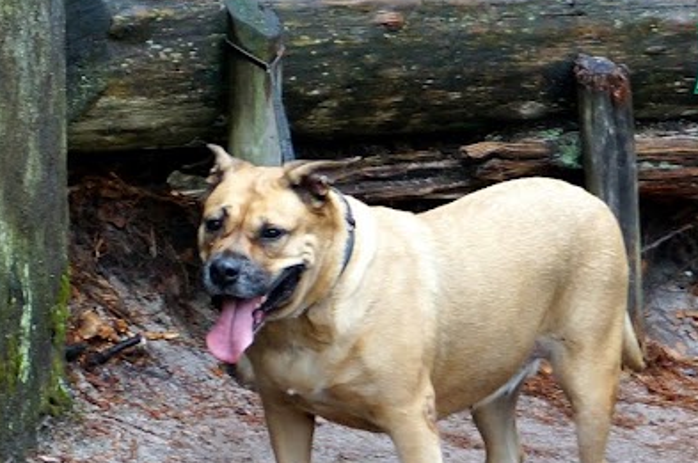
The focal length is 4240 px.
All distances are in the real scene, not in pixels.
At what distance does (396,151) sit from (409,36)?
0.74 meters

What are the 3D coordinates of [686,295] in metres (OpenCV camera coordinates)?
(1.54, 0.29, 19.32)

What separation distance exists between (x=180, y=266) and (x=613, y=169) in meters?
1.86

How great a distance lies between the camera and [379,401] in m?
12.4

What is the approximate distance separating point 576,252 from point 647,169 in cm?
526

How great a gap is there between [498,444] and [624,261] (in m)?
0.78

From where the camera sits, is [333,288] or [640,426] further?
[640,426]

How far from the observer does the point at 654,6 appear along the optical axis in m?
18.3

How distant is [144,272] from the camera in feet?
57.0

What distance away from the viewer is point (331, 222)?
480 inches

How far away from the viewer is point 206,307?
1762cm

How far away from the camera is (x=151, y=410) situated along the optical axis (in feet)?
53.3

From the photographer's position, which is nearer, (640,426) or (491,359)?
(491,359)

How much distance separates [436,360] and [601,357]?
95cm

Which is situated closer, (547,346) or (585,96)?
(547,346)

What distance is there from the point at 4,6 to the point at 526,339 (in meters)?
2.13

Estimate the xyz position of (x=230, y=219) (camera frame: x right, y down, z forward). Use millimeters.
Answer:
(-335, -35, 11935)

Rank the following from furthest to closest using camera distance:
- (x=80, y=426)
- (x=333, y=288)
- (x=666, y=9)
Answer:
1. (x=666, y=9)
2. (x=80, y=426)
3. (x=333, y=288)

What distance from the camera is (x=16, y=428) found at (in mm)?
14489

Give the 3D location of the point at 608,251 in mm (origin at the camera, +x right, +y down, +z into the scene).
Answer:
(822, 62, 13420)

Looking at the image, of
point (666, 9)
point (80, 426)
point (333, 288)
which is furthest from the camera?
point (666, 9)

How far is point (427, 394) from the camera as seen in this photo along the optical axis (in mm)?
12569

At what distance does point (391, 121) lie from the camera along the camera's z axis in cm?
1749
